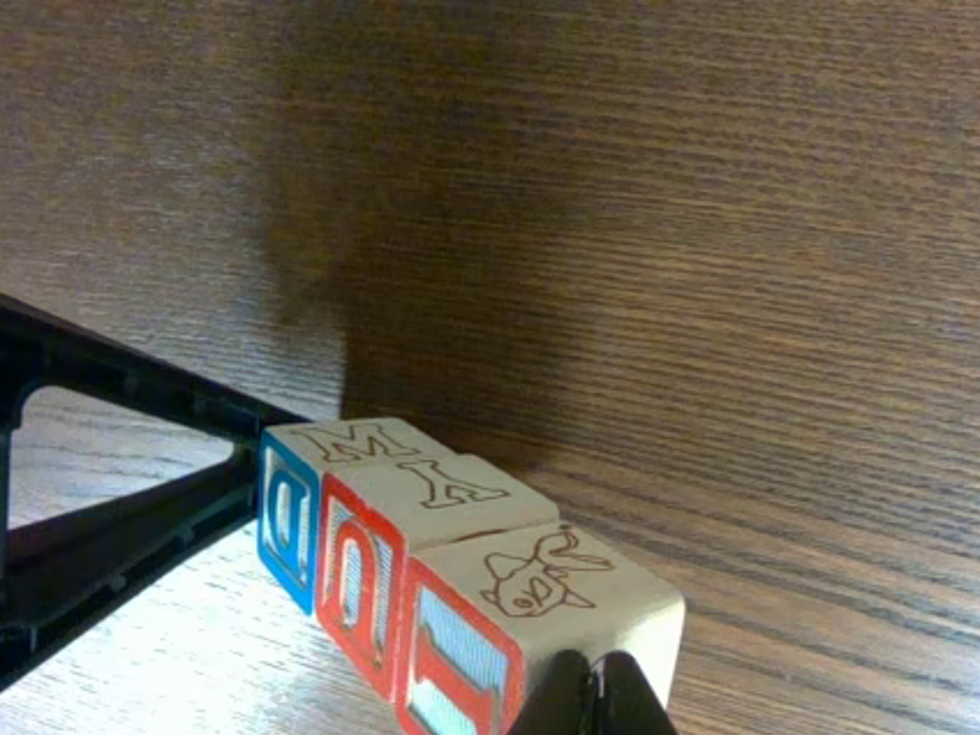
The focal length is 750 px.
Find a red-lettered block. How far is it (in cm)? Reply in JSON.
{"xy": [405, 507], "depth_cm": 12.3}
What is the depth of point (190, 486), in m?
0.153
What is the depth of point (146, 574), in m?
0.137
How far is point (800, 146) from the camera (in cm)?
13.7
